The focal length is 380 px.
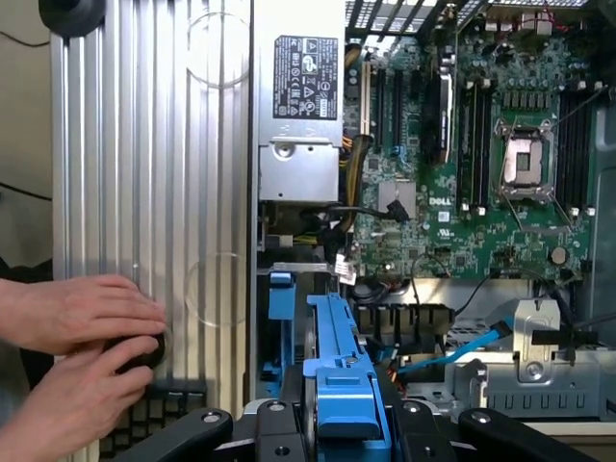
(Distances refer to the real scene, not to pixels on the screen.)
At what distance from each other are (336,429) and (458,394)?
337 millimetres

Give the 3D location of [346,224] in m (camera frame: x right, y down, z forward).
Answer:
(0.040, -0.011, 0.379)

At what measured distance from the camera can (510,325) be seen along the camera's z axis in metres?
0.377

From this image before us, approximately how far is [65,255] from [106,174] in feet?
0.368

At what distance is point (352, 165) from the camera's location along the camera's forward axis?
0.366 metres

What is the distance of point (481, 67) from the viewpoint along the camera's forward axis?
445 millimetres

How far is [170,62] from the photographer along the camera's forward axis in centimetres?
45.8

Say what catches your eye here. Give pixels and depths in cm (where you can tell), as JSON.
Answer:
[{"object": "ribbed silver panel", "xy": [145, 144], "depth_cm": 46.3}, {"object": "disk", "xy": [337, 370]}]

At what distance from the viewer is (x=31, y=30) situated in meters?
1.299

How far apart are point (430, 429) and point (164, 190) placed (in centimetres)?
44.2

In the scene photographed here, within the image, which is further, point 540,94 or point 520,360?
point 540,94

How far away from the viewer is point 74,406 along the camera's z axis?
0.362 metres

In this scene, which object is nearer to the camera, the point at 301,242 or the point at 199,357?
the point at 301,242

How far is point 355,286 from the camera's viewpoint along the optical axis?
0.467 meters

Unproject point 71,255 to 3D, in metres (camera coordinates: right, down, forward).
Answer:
(-0.292, 0.025, 0.465)

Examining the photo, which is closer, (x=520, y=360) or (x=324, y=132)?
(x=324, y=132)

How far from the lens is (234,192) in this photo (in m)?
0.470

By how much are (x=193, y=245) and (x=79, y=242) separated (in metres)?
0.141
